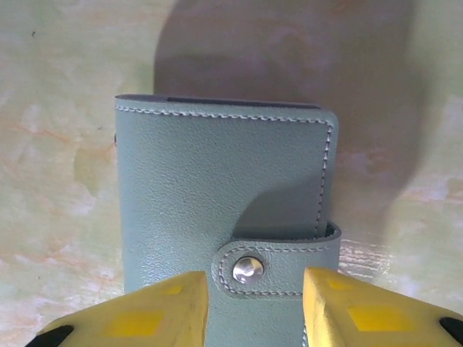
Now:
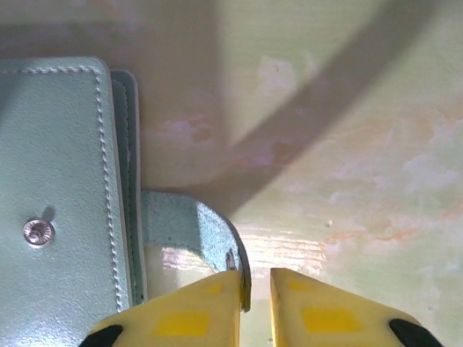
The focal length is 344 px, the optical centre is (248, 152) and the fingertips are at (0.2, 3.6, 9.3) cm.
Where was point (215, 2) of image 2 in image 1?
[408, 41]
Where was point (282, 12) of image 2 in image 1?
out of view
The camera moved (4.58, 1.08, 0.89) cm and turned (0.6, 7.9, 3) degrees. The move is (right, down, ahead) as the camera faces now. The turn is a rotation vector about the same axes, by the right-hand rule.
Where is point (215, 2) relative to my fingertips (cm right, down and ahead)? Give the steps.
In image 1: (408, 41)
Lens distortion: small
With the camera's turn undone = (408, 41) rotated by (-0.6, -7.9, -3) degrees = (348, 44)
Parallax in x = 348 − 215 = 133 px
Pixels from centre = 348 − 248 = 100 px
Depth = (focal length × move right − pixels from centre × move ahead) ÷ parallax = (344 × 4.58 − 100 × 0.89) ÷ 133 = (1575.52 − 89) ÷ 133 = 1486.52 ÷ 133 = 11.2 cm
Right of the camera = (x − centre x) × depth ÷ focal length = (215 − 248) × 11.2 ÷ 344 = -1.1 cm
Down from the camera = (y − centre y) × depth ÷ focal length = (2 − 152) × 11.2 ÷ 344 = -4.9 cm
Offset = (right, down, depth) − fingertips = (-1.1, -4.9, 11.2) − (0.2, 3.6, 9.3) = (-1.3, -8.5, 1.9) cm
Between the fingers? no
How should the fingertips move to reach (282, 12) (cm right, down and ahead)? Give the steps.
In image 1: out of view, so can't triangulate
Depth ≈ 11.1 cm
Right of the camera = (x − centre x) × depth ÷ focal length = (282 − 248) × 11.1 ÷ 344 = 1.1 cm
Down from the camera = (y − centre y) × depth ÷ focal length = (12 − 152) × 11.1 ÷ 344 = -4.5 cm
Offset = (right, down, depth) − fingertips = (1.1, -4.5, 11.1) − (0.2, 3.6, 9.3) = (0.9, -8.1, 1.8) cm
Between the fingers? no
